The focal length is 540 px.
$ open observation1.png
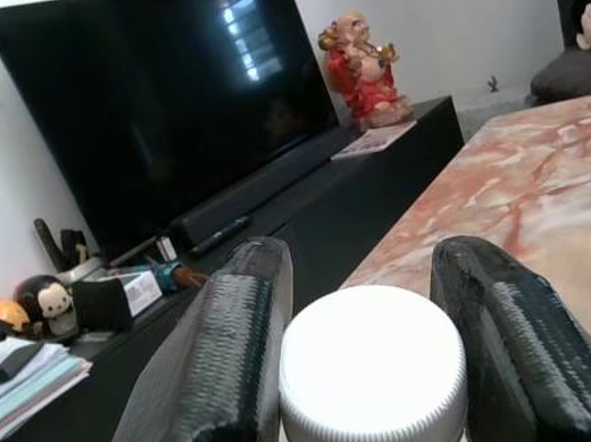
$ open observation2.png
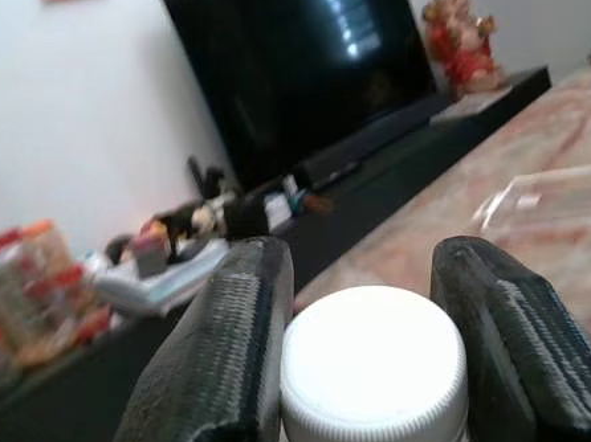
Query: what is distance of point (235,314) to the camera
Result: It's roughly 0.069 meters from the lens.
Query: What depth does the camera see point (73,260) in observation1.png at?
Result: Roughly 1.275 meters from the viewpoint.
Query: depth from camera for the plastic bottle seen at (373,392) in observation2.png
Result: Looks like 0.071 meters.
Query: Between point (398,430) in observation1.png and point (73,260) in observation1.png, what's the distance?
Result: They're about 1.321 meters apart.
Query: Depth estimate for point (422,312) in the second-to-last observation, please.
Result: About 0.081 meters.
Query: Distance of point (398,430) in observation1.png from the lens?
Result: 0.067 meters or so.
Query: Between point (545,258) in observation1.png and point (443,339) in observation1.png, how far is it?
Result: Around 0.359 meters.
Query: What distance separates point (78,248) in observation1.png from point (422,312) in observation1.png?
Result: Best guess: 1.312 meters.
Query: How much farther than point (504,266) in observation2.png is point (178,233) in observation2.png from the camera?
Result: 1.113 meters behind.
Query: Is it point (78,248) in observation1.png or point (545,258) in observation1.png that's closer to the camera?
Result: Point (545,258) in observation1.png is in front.
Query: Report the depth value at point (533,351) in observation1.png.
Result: 0.062 meters.
